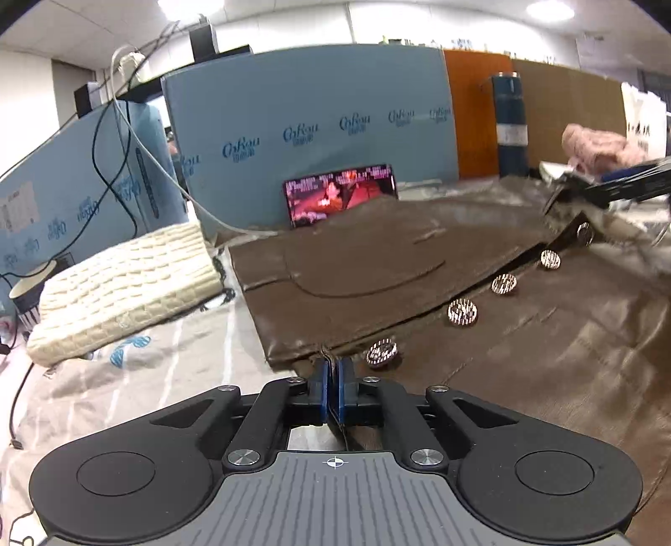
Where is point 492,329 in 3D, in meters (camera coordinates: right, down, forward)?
(0.101, 0.028, 0.188)

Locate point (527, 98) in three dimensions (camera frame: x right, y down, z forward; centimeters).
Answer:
(40.8, -41.2, 49.5)

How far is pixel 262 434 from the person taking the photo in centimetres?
6.9

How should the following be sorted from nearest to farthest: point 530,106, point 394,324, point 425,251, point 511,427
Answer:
1. point 511,427
2. point 394,324
3. point 425,251
4. point 530,106

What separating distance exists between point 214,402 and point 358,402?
0.149 feet

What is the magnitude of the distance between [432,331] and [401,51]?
0.453m

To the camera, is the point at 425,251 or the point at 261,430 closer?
the point at 261,430

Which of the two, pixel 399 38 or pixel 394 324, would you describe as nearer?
pixel 394 324

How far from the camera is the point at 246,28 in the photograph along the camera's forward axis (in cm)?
271.4

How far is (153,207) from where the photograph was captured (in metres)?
0.390

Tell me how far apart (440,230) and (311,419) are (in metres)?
0.246

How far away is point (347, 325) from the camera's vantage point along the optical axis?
20.7cm

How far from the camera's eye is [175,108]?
31.3cm

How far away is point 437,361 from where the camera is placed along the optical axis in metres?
0.177

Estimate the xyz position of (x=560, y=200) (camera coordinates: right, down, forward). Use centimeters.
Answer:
(29.0, -11.5, 32.5)

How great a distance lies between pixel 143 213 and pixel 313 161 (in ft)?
0.841

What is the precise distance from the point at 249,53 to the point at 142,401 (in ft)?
1.367

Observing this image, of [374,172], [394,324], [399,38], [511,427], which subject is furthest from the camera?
[399,38]

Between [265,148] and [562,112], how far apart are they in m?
0.666

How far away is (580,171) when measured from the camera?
1.196ft

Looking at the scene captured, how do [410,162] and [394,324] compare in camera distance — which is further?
[410,162]

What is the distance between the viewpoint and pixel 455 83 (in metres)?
0.485

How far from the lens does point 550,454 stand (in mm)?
52
